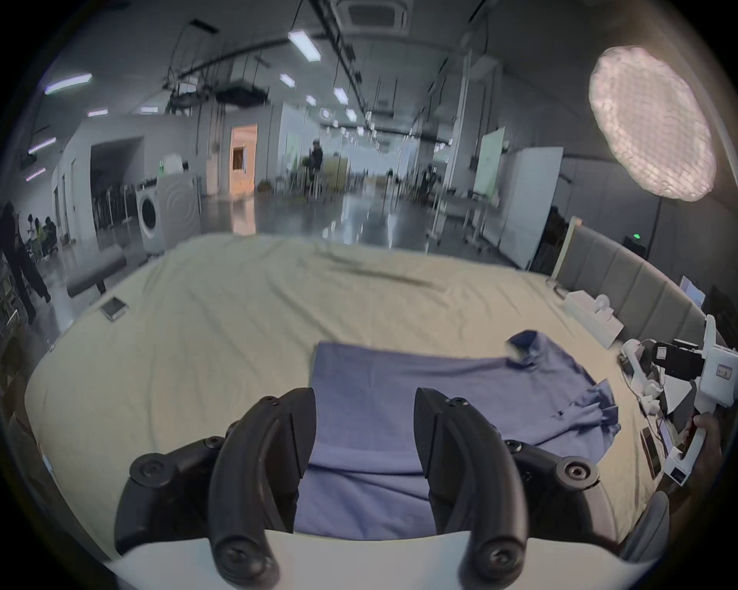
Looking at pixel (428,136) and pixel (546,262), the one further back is pixel (428,136).
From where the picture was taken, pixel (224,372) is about 0.29 meters away.
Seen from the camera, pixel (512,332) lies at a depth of 0.50 meters.
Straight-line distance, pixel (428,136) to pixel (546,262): 5.35 meters.
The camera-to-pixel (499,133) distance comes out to 2.65 meters.
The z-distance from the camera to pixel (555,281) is 0.94 meters.
